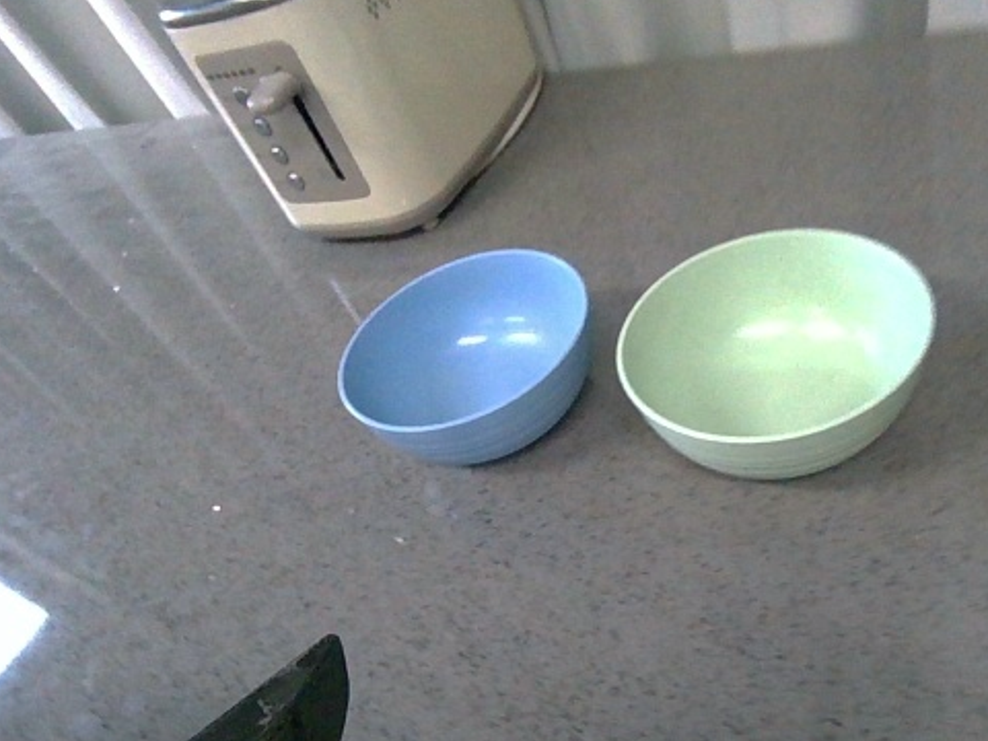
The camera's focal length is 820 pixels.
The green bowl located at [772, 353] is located 313 millimetres from the end effector's fingertips.
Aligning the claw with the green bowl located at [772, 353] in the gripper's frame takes 73 millimetres to the right and 77 millimetres down.
